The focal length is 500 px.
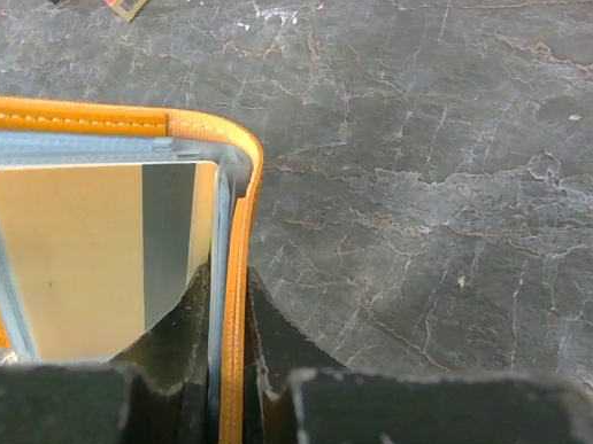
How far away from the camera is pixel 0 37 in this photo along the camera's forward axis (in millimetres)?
421

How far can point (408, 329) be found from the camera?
206mm

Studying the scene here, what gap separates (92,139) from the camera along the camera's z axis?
0.373 feet

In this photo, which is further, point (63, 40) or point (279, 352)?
point (63, 40)

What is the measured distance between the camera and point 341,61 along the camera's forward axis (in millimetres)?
255

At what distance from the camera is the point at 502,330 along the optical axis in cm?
19.2

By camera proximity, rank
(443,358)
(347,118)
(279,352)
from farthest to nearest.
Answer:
(347,118)
(443,358)
(279,352)

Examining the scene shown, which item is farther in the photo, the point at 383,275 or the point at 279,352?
the point at 383,275

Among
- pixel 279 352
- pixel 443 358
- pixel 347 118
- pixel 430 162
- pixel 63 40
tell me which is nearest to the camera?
pixel 279 352

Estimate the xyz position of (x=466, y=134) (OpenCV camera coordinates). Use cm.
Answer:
(7.0, -3.7, 21.9)

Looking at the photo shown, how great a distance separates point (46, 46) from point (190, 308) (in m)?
0.366

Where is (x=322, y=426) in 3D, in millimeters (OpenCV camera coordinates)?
(2, 13, 32)

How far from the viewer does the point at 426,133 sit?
0.740 ft

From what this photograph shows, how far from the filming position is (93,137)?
113 millimetres

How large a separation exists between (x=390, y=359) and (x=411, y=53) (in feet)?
0.457

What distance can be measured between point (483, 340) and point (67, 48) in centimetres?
35.1

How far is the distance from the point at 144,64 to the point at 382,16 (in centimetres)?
15.9

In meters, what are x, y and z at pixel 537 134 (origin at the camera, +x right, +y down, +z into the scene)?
(0.093, -0.034, 0.207)

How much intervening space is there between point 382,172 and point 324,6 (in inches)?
4.11

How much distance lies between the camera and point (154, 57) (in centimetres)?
31.8

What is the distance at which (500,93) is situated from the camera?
218 millimetres

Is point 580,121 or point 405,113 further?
point 405,113

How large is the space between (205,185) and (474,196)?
0.128 m
